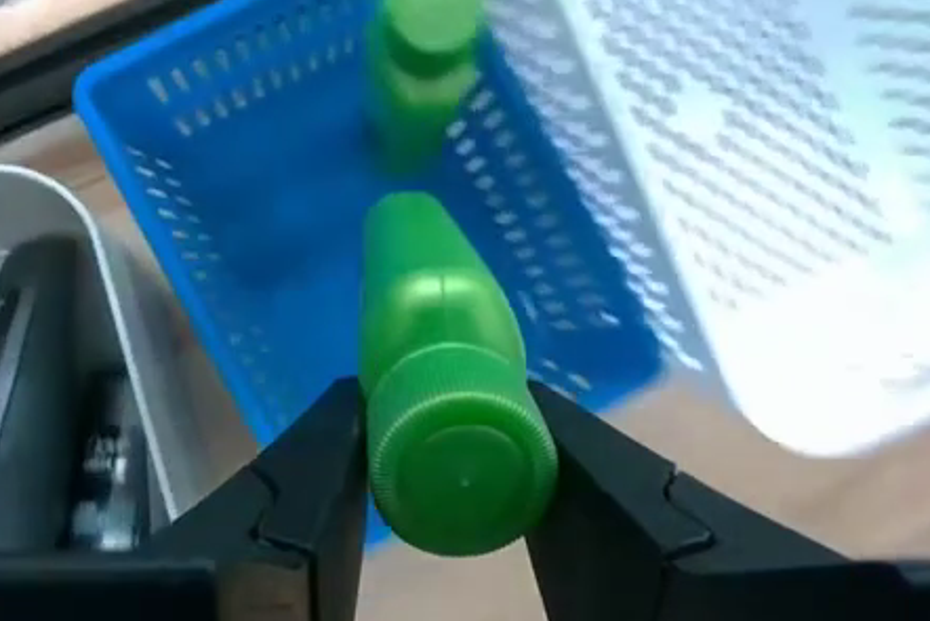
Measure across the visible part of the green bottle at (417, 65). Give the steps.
True span ~ 2.7 cm
Edges: (369, 65), (476, 65)
Span in the image = 476 - 369 = 107 px
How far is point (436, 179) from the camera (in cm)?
24.6
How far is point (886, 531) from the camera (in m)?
0.256
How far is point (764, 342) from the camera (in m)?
0.254
